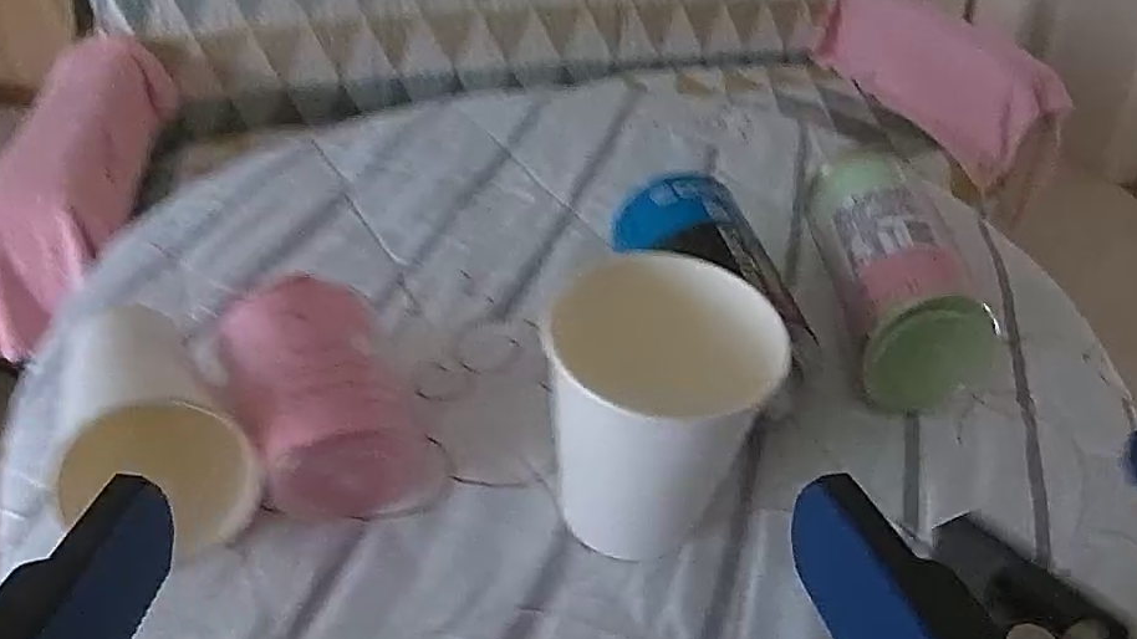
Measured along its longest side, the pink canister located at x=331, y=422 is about 9 centimeters.
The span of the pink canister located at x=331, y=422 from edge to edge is 5 centimeters.
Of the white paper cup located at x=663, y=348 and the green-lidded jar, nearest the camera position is the white paper cup.
